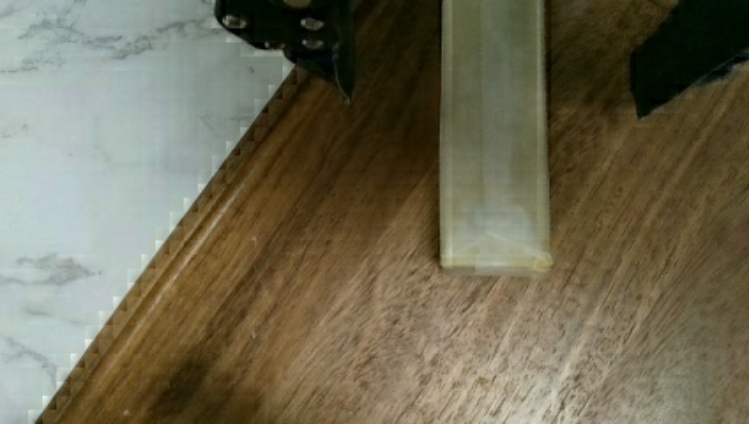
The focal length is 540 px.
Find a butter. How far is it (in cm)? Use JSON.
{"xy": [493, 151], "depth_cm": 16.3}
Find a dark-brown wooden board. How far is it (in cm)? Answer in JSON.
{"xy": [354, 336], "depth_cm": 19.0}
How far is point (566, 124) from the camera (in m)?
0.192
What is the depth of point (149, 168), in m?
0.223
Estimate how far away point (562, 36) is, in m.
0.198
